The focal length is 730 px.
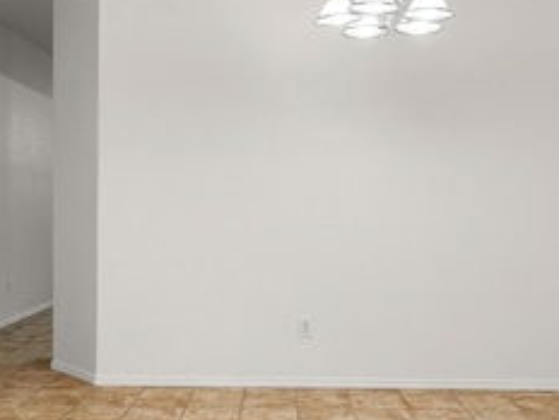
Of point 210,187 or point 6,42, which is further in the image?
point 6,42

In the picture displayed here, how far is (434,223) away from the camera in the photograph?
15.7 feet

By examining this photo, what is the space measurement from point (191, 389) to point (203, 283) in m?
0.68

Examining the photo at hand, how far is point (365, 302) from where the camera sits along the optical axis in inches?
190

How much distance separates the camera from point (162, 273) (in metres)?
4.82

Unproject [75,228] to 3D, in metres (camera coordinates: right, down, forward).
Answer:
(-1.41, 0.12, 5.02)

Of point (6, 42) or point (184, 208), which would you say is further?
point (6, 42)

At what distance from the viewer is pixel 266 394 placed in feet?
15.2

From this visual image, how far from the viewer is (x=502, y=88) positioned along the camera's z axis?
15.6 ft

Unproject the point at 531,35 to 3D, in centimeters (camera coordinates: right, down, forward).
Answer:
(163, -114, 474)

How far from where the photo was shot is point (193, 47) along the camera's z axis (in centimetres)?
477

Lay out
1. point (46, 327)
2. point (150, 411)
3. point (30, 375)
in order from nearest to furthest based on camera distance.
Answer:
point (150, 411)
point (30, 375)
point (46, 327)

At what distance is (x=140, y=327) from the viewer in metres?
4.83

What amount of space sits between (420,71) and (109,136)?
6.84 ft

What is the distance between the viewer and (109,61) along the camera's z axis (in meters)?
4.78

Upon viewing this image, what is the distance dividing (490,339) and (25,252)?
4.80 m

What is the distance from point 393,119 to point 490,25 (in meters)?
0.87

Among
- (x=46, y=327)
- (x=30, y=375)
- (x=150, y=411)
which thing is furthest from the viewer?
(x=46, y=327)

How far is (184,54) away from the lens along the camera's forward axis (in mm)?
4775

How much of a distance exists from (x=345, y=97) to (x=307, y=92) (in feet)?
0.83

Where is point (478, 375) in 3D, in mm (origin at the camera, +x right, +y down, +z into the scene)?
(1289, 1070, 4815)

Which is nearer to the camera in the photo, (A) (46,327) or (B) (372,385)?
(B) (372,385)

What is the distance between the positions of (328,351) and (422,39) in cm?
213
